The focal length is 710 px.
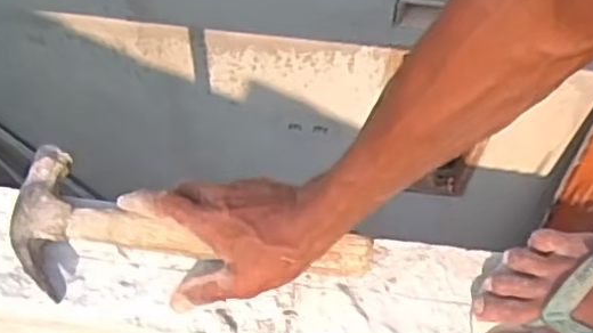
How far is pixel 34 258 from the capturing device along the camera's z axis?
579 millimetres

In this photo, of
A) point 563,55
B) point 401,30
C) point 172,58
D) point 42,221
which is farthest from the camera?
point 172,58

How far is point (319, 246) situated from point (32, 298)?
9.57 inches

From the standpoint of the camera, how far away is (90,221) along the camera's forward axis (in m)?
0.59

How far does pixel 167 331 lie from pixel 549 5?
385 millimetres

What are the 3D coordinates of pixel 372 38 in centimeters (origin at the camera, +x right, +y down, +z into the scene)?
(27.1, -45.9, 254.5)

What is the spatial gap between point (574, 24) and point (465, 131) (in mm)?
98

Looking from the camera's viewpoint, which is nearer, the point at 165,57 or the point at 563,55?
the point at 563,55

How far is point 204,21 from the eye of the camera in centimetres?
259.5

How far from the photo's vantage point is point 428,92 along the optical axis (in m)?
0.42

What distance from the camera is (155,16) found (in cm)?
260.9

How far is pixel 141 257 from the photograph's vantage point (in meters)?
0.60

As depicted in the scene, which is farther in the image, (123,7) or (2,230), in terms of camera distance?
(123,7)

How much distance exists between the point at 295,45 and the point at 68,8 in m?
0.83

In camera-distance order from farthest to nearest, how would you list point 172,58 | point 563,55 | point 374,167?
point 172,58, point 374,167, point 563,55

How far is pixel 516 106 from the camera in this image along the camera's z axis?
0.42 metres

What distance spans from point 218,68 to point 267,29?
0.32 meters

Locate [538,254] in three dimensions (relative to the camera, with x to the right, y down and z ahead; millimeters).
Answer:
(195, 71, 571)

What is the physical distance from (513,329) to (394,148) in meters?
0.21

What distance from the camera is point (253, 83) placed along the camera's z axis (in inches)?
112.57

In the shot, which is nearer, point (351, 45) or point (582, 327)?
point (582, 327)

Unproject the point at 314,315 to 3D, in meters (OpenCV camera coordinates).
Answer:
(0.014, 0.120, 0.580)

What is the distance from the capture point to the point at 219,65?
2.77 meters
